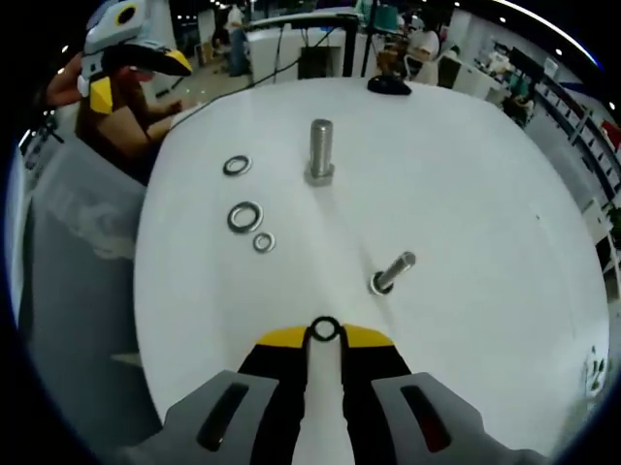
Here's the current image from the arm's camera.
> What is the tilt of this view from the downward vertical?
29 deg
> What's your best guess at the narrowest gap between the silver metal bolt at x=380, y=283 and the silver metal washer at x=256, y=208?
0.108 metres
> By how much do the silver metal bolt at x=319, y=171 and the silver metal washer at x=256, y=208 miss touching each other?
0.056 metres
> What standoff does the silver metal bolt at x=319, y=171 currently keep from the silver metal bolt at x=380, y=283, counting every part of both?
0.101 metres
